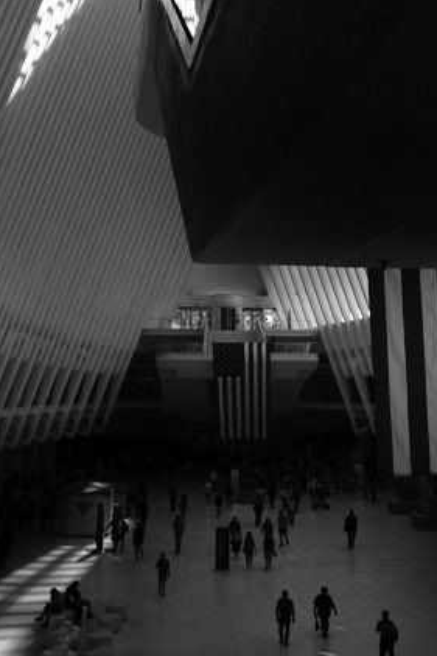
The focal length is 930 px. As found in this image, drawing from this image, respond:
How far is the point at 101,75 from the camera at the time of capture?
922 inches

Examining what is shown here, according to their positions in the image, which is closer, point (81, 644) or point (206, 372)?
point (81, 644)

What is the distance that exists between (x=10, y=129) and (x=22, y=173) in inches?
76.4

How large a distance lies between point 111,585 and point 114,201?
13338 millimetres

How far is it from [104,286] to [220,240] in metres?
22.0

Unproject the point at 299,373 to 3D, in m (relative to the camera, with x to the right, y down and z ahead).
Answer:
(3.87, 2.09, 45.52)

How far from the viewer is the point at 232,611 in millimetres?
17024

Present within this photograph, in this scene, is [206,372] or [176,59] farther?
[206,372]

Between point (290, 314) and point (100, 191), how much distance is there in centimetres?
2174

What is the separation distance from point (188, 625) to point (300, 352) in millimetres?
30675

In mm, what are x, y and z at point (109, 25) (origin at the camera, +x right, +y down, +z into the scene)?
(-2775, -7570, 22702)

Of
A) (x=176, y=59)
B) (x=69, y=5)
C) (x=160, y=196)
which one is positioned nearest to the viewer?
(x=176, y=59)

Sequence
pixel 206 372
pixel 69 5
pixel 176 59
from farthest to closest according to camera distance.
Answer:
pixel 206 372 > pixel 69 5 > pixel 176 59

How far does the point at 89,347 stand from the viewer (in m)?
33.4

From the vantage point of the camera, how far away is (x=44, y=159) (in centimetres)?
2172

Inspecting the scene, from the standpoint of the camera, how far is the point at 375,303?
39.7 ft

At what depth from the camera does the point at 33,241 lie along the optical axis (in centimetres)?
2393

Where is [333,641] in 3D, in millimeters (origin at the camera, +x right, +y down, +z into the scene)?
(1732, 4574, 14973)

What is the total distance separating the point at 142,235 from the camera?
34051mm

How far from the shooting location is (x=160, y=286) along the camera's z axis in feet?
130

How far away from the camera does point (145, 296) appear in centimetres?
3684

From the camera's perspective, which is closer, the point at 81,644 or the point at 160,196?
the point at 81,644

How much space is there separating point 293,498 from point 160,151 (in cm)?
1210
